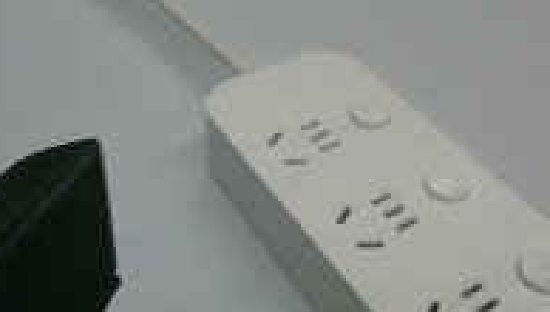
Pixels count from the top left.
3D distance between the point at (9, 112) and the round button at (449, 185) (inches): 7.7
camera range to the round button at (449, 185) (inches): 7.6
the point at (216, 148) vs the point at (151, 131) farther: point at (151, 131)
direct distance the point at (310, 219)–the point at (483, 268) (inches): 2.1
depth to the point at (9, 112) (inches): 11.0
